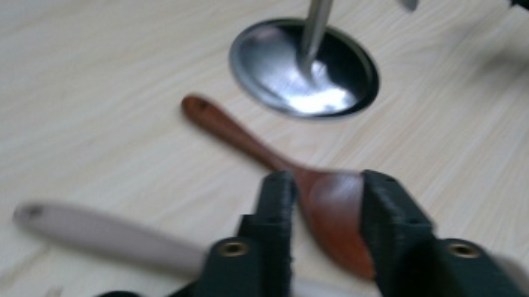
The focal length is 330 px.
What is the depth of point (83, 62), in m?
0.27
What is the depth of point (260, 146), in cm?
24.0
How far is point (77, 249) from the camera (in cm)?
19.0
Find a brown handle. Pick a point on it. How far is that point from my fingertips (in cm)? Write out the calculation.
Where the fingertips would meet: at (326, 198), depth ≈ 11.4 cm
Brown handle: at (202, 113), depth ≈ 24.8 cm
Ahead = object depth - fingertip depth = 24.8 - 11.4 = 13.4 cm
Right of the fingertips ≈ -8.3 cm
Down from the fingertips ≈ -5.6 cm
Total distance = sqrt(ahead^2 + right^2 + down^2) = sqrt(13.4^2 + (-8.3)^2 + (-5.6)^2) = 16.7 cm
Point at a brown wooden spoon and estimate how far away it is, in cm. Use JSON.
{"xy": [331, 188], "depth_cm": 23.0}
